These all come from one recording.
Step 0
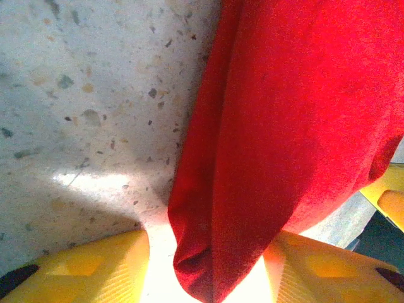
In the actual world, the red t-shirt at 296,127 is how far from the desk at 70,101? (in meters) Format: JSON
{"answer_m": 0.070}
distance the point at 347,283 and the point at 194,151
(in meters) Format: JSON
{"answer_m": 0.054}
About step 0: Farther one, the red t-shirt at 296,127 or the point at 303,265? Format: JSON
{"answer": "red t-shirt at 296,127"}
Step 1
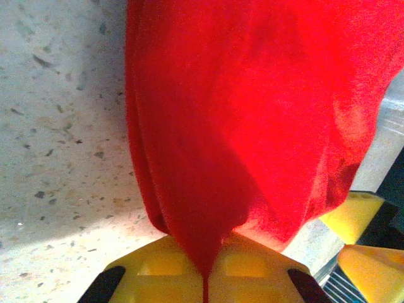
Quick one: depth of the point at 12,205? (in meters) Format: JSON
{"answer_m": 0.067}
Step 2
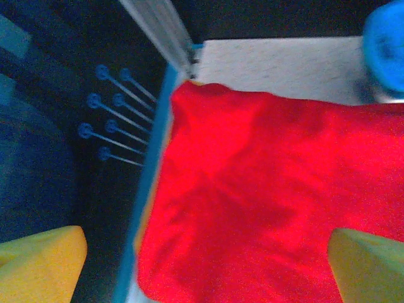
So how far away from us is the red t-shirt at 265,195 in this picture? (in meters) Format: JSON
{"answer_m": 0.195}
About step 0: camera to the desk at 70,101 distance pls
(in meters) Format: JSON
{"answer_m": 0.054}
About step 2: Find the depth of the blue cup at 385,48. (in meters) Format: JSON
{"answer_m": 0.227}
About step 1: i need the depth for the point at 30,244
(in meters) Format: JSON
{"answer_m": 0.075}
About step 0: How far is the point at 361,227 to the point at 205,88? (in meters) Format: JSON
{"answer_m": 0.651}
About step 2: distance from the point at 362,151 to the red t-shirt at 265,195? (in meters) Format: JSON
{"answer_m": 0.080}
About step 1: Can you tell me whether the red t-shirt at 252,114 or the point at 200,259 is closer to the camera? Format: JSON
{"answer": "point at 200,259"}
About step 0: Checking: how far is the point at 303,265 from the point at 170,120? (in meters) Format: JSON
{"answer_m": 0.055}
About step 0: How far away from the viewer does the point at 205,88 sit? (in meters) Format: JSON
{"answer_m": 0.073}
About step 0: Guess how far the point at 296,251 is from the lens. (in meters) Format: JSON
{"answer_m": 0.071}
